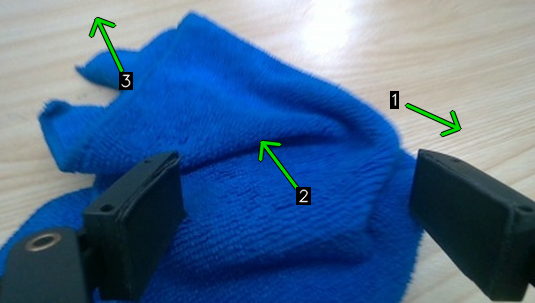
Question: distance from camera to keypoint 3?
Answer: 210 mm

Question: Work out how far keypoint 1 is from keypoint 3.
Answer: 250 mm

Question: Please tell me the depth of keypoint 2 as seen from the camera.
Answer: 129 mm

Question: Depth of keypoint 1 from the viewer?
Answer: 155 mm

